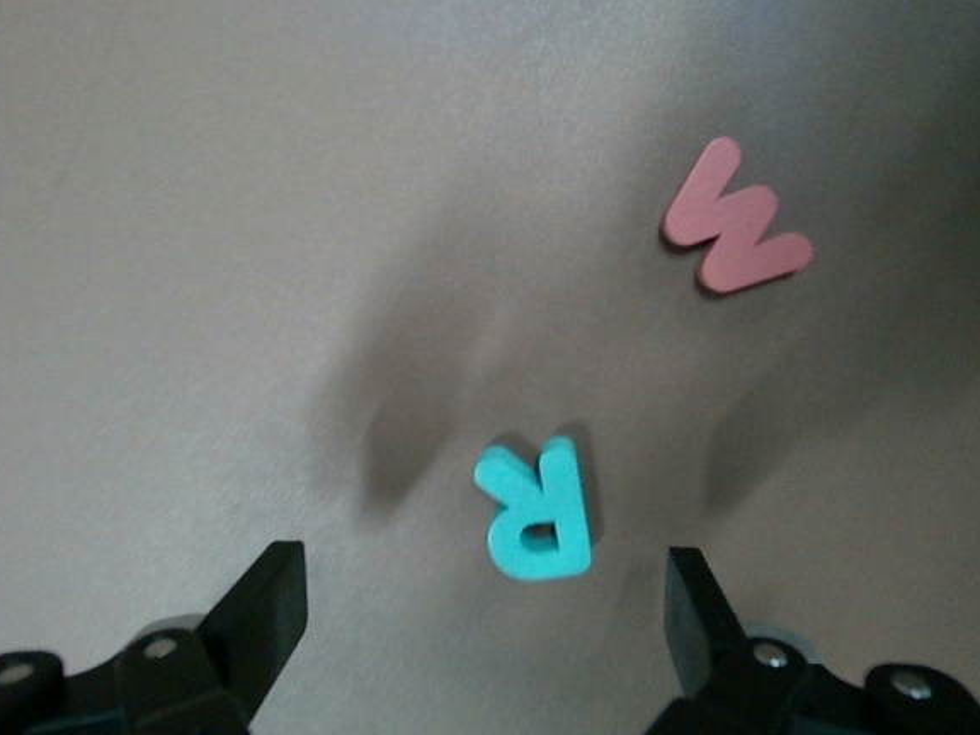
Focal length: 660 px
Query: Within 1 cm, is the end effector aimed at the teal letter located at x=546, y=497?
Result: no
